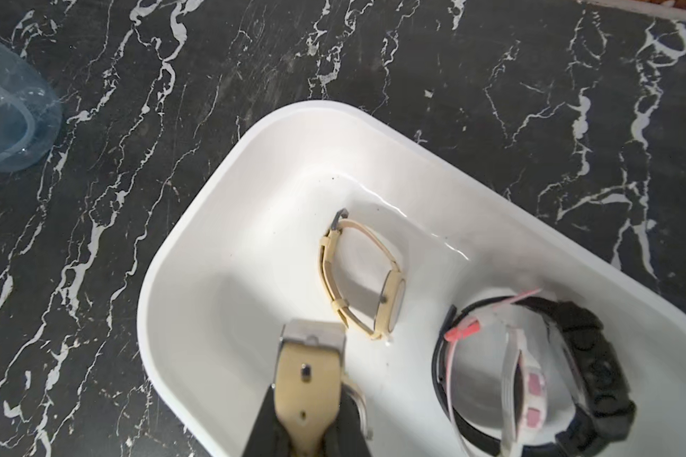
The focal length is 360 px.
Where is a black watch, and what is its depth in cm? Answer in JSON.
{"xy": [600, 392], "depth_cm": 15.4}
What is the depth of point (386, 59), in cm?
26.8
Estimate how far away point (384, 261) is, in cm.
22.8
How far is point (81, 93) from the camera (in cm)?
30.4
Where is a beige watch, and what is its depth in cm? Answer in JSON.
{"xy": [392, 293], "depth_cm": 19.4}
